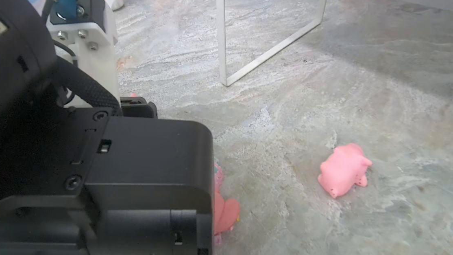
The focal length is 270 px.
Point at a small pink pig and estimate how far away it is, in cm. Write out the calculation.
Pixel: (342, 170)
Edge pixels: (326, 191), (363, 154)
Size in the image = sqrt((363 - 326)**2 + (191 - 154)**2) = 52 px
Actual size ~ 4.1 cm
Distance from the camera = focal length * actual size / size in the image = 270 * 4.1 / 52 = 21.3 cm
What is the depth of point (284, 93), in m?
0.331
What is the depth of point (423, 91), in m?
0.305
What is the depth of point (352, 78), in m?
0.333
